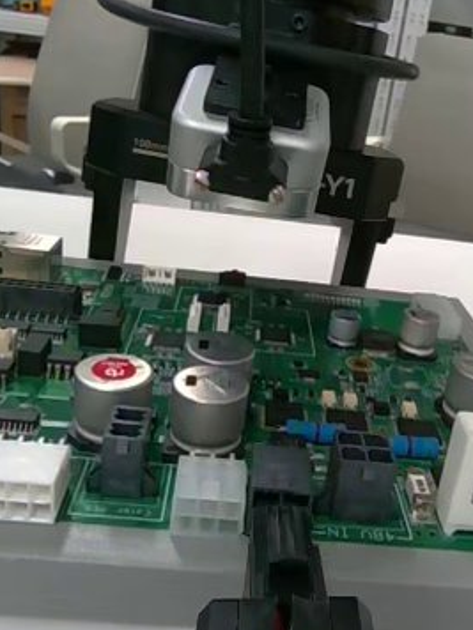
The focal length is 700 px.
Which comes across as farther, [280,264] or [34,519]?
[280,264]

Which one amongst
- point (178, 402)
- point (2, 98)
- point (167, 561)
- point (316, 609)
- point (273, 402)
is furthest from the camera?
point (2, 98)

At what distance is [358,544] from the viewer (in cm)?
14.1

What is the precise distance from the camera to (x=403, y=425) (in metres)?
0.181

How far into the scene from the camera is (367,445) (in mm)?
151

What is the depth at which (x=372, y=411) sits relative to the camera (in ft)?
0.620

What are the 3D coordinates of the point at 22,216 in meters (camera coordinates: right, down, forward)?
(-0.237, -0.110, 0.798)

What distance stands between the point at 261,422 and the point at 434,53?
1885mm

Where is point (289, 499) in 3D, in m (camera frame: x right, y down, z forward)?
(0.011, 0.036, 0.136)

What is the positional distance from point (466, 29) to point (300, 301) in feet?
8.901

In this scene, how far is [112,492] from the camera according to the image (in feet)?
0.492

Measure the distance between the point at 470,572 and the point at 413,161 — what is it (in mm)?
1829

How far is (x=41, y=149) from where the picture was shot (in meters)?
1.974

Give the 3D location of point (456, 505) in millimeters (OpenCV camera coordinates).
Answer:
(46, 40, 142)

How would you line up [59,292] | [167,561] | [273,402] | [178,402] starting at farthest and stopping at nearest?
[59,292] → [273,402] → [178,402] → [167,561]

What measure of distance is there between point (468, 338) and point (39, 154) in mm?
1923

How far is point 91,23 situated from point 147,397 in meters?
1.926

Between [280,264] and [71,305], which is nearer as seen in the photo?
[71,305]

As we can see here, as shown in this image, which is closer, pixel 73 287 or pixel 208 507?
pixel 208 507

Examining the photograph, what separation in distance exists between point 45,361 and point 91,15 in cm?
190.6

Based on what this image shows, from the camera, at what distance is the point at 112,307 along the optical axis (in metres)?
0.244

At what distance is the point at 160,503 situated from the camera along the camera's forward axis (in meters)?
0.149

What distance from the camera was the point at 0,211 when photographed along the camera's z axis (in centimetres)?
80.9
